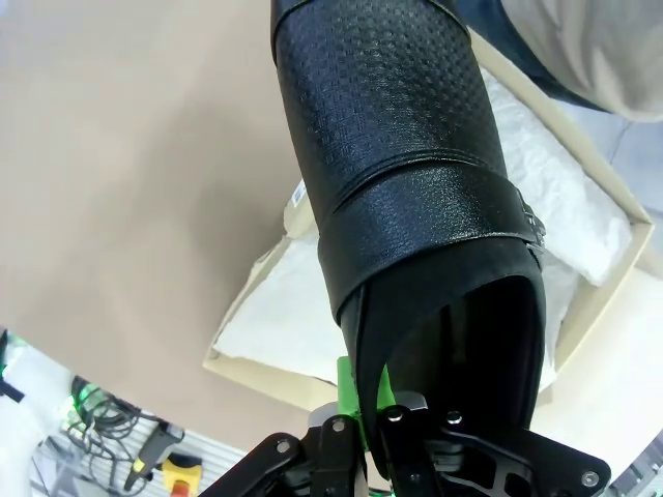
From the look of it, the shoe at 414,186 is 10 cm from the camera.
From the look of it, point 419,213 is 9 cm from the camera.
From the look of it, point 136,236 is 38 cm from the camera.
From the look of it, point 359,465 is 9 cm from the camera.
From the look of it, point 218,161 is 36 cm from the camera.
From the look of it, point 122,113 is 34 cm from the camera.
Measured from the camera, point 576,280 is 38 cm away.
The scene depth at point 160,421 is 63 cm.
